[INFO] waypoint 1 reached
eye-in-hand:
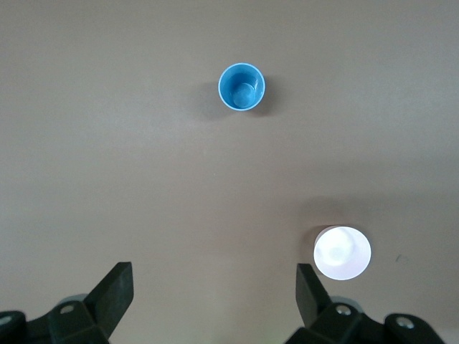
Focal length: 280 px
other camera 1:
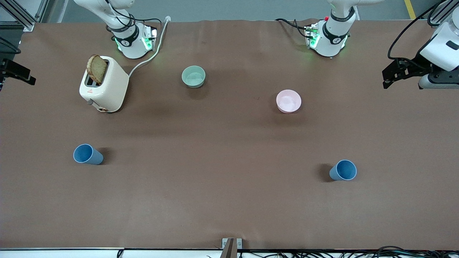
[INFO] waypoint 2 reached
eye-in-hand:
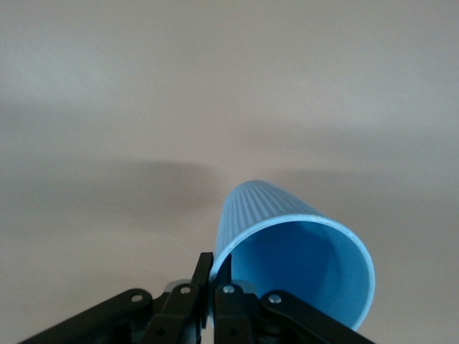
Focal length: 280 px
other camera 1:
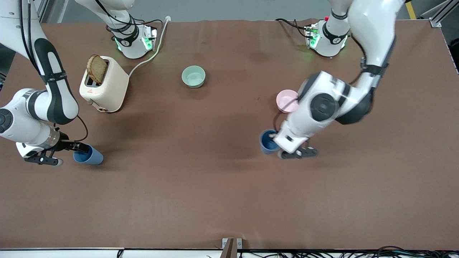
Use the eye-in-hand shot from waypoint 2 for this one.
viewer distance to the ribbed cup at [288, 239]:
9.5 inches.
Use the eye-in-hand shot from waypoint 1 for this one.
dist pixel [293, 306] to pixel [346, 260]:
6.4 inches.
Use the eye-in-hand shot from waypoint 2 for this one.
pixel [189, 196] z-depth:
12.5 inches.
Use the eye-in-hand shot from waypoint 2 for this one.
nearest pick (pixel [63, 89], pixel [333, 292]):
Pixel [333, 292].
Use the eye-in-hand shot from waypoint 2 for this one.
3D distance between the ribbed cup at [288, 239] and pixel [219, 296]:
5.4 inches.
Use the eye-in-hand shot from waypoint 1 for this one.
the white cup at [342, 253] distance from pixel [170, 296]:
16.1 inches.
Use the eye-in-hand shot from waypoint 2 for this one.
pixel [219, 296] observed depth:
4.5 inches.
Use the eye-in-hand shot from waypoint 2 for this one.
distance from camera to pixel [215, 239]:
13.1 inches.
